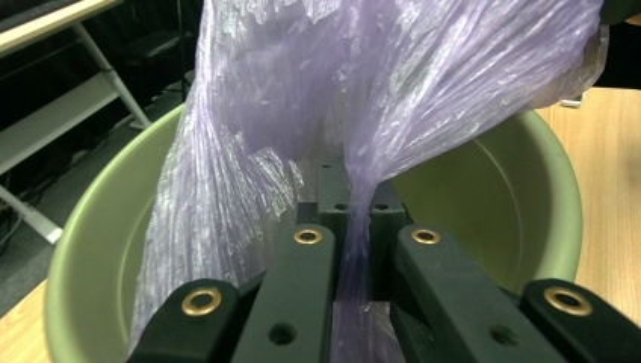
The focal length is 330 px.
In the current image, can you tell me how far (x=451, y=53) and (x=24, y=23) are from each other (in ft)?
5.75

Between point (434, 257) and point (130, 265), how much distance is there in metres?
0.16

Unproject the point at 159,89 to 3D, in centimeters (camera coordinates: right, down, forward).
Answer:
(-103.7, -59.1, 210.1)

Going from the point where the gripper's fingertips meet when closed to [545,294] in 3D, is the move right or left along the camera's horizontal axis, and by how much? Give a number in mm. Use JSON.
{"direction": "right", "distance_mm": 31}

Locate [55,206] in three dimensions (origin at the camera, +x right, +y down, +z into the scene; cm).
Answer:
(-131.9, 12.2, 161.5)

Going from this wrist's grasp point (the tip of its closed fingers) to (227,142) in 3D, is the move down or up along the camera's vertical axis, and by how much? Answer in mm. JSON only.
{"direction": "up", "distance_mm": 22}

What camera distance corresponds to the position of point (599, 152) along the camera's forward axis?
0.36 meters

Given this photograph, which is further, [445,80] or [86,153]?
[86,153]

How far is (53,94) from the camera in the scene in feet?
5.44

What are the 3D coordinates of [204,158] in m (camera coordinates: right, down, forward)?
(-0.043, -0.009, 0.122)

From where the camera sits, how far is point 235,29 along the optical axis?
13.2 centimetres

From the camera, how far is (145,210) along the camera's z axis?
0.19 meters

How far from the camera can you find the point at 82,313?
124mm

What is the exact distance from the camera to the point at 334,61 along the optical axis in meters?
0.12

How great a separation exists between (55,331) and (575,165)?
1.478 feet

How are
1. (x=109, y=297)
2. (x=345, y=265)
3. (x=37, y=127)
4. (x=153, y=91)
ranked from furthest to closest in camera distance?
(x=153, y=91) → (x=37, y=127) → (x=109, y=297) → (x=345, y=265)

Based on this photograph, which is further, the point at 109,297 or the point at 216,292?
the point at 109,297

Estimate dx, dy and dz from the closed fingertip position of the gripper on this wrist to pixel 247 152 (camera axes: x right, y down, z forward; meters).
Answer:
(-0.038, -0.019, 0.014)

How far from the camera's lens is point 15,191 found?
1.64 meters

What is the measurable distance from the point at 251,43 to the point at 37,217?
1915 mm

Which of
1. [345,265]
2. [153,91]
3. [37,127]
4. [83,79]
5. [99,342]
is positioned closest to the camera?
[345,265]

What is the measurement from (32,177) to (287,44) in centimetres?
217.0

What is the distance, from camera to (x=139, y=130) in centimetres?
197.9

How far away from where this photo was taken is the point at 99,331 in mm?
124

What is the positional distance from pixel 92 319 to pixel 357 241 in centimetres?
11.4

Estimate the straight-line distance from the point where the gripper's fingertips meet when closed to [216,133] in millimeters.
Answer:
58

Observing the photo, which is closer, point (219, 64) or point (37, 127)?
point (219, 64)
